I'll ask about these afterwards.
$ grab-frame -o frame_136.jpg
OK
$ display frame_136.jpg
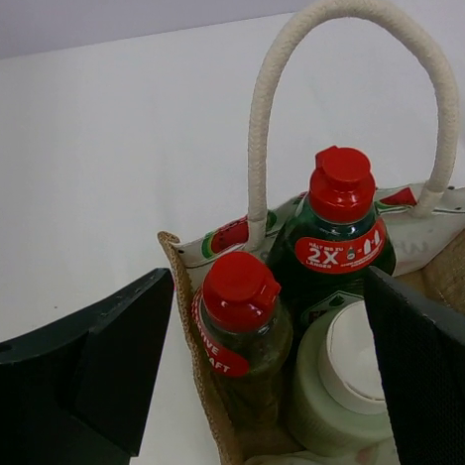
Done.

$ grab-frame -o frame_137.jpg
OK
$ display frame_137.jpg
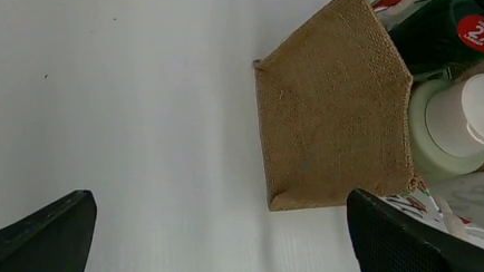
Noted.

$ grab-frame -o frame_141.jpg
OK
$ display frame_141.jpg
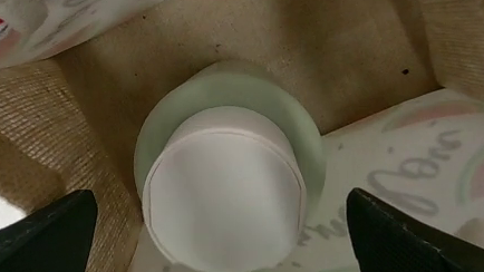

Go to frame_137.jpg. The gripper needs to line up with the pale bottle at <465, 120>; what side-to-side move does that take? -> right: 153 millimetres
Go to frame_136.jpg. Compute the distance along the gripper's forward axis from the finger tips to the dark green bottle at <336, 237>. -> 35 millimetres
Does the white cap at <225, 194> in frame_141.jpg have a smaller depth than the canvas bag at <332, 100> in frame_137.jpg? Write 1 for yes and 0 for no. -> 1
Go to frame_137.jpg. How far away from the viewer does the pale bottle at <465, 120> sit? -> 267 millimetres
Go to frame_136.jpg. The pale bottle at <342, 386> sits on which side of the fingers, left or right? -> right
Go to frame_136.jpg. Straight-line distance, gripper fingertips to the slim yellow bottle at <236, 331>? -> 26 millimetres
